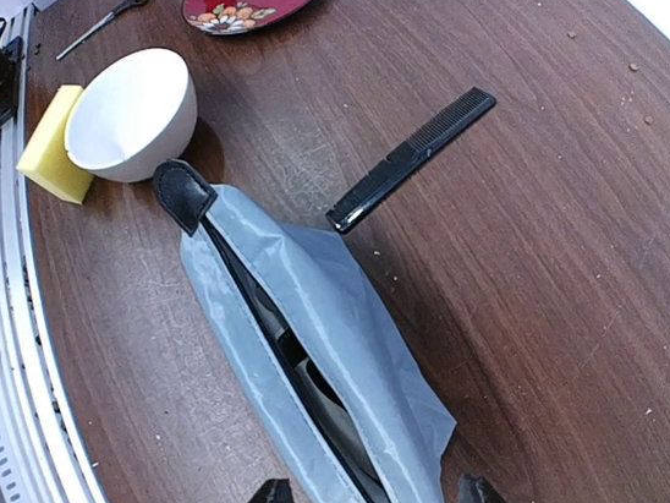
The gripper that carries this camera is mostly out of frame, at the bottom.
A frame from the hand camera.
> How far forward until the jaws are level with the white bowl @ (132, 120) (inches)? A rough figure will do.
11 in
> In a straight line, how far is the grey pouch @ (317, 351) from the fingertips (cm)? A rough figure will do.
9 cm
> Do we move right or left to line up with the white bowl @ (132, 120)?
Left
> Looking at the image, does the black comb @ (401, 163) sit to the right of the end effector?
Yes
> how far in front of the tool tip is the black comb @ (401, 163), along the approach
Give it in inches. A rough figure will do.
10 in
